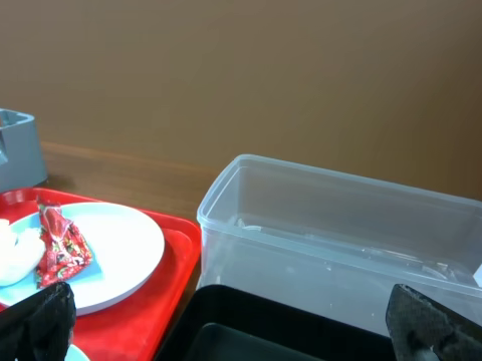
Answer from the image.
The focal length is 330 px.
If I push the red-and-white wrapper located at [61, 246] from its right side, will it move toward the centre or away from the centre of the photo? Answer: away from the centre
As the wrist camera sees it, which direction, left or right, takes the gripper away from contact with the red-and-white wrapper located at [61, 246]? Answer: right
